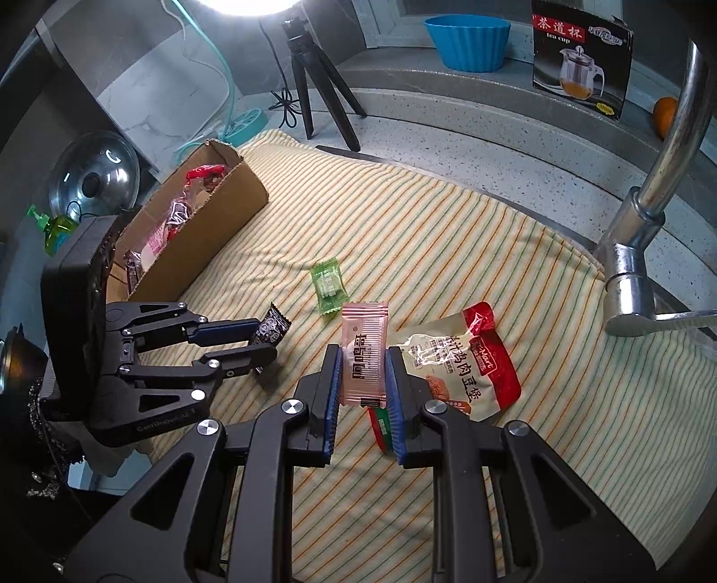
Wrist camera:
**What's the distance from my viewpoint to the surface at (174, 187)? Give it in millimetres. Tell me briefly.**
329 millimetres, roughly.

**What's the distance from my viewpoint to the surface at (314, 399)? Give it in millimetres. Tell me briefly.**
83 millimetres, roughly.

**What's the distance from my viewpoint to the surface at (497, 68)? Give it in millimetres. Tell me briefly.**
235 millimetres, roughly.

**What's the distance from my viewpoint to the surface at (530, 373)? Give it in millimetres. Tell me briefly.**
147 millimetres, roughly.

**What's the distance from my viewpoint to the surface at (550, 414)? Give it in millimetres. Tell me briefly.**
130 millimetres, roughly.

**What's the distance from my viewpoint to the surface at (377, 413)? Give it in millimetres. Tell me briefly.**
163 millimetres, roughly.

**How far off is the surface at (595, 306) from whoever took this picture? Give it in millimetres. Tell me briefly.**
That's 146 millimetres.

